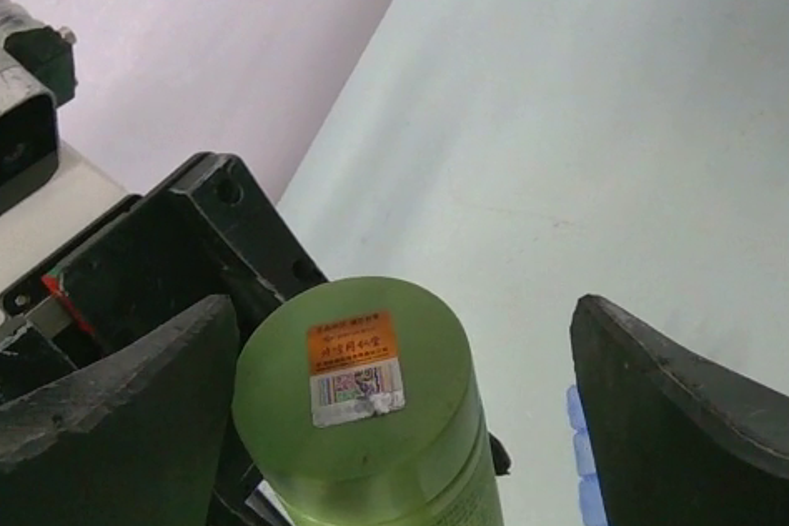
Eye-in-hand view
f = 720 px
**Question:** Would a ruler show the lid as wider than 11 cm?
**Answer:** nope

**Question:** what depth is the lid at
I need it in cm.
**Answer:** 12.7

